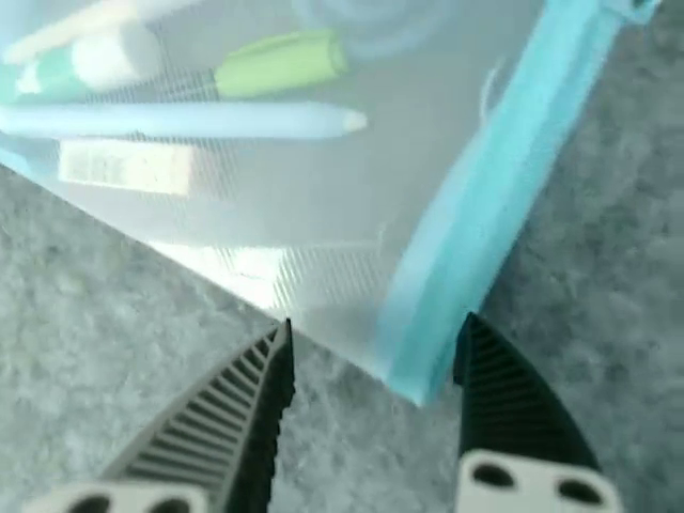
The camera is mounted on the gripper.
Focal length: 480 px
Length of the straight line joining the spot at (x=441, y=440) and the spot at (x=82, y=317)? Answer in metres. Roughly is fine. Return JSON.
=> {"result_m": 0.14}
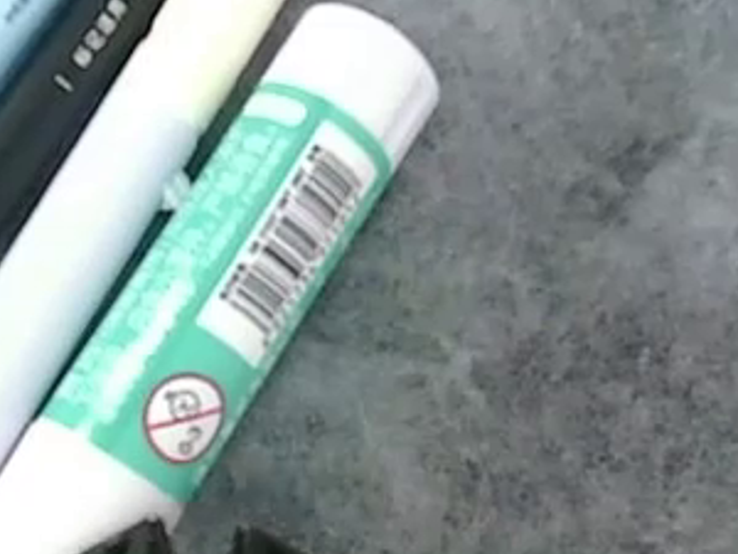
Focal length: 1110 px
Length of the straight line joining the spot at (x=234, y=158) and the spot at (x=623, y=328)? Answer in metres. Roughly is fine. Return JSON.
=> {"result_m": 0.06}
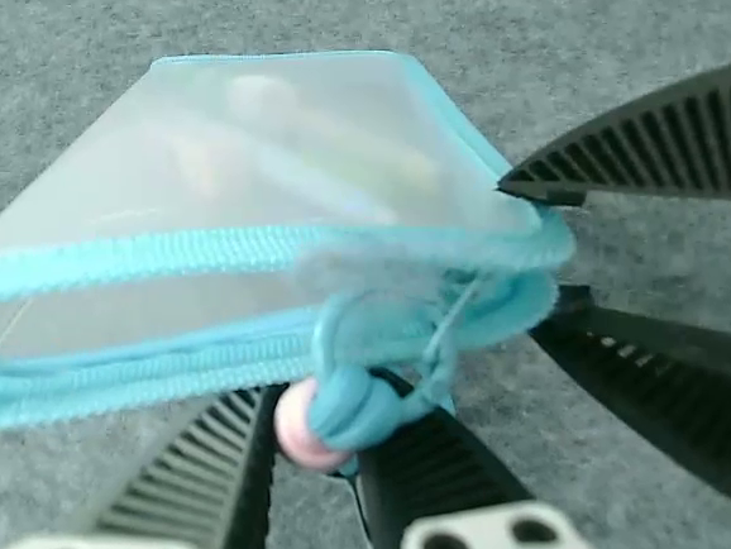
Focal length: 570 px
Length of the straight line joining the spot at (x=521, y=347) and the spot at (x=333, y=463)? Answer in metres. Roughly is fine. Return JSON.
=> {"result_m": 0.12}
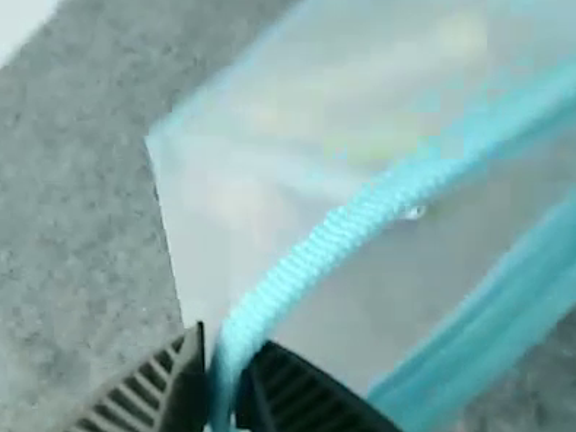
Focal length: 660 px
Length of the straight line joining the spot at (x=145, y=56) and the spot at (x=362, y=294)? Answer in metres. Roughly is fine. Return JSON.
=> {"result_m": 0.20}
